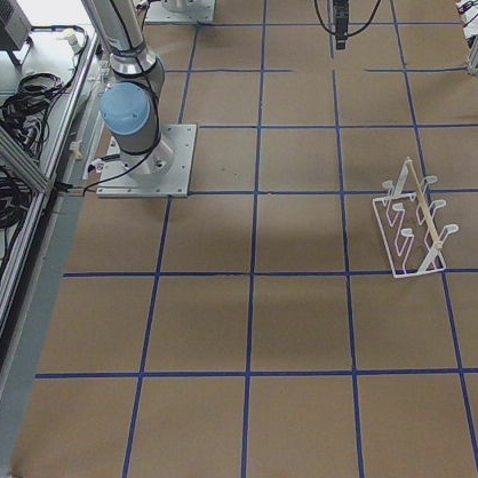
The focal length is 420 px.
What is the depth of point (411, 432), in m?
0.884
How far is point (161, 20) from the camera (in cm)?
153.9
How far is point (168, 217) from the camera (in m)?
1.145
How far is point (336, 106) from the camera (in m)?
1.341
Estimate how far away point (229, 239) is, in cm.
111.3
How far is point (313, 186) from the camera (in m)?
1.186
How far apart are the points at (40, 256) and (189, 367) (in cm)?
140.0
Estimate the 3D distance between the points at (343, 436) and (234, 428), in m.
0.231
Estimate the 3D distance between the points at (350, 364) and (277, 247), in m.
0.339
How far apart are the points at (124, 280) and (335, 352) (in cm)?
55.3
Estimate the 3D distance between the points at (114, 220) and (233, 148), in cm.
39.2
